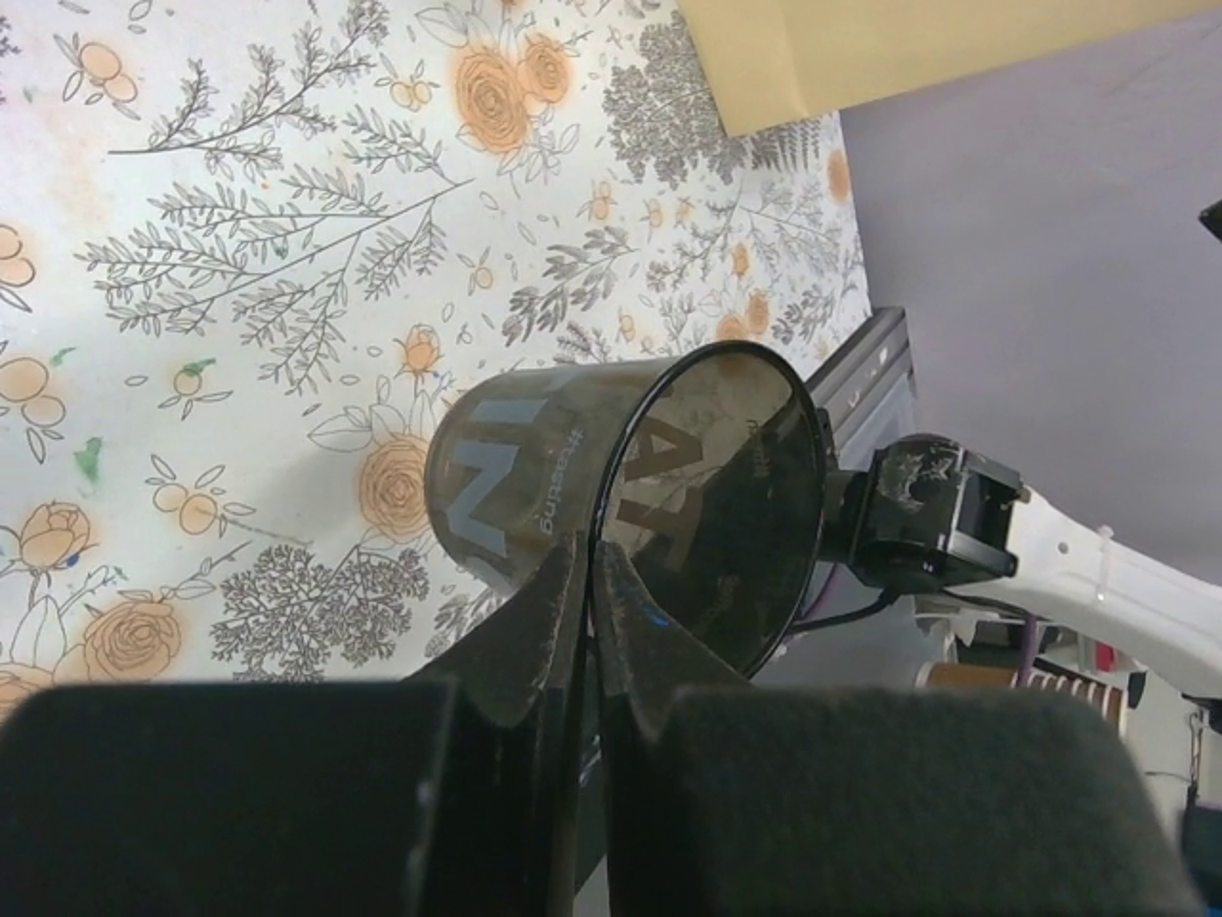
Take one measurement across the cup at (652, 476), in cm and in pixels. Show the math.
Actual size ≈ 10.7 cm
Edge pixels: (451, 411), (820, 531)
Size in the image = √((820 − 451)² + (531 − 411)²) = 388 px
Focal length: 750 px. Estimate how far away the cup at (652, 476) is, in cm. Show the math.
Depth = focal length × actual size ÷ size in the image = 750 × 10.7 ÷ 388 = 20.7 cm
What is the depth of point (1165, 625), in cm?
43.1
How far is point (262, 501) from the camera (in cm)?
25.5
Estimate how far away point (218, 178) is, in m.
0.240
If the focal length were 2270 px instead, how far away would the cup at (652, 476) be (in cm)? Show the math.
Depth = focal length × actual size ÷ size in the image = 2270 × 10.7 ÷ 388 = 62.6 cm
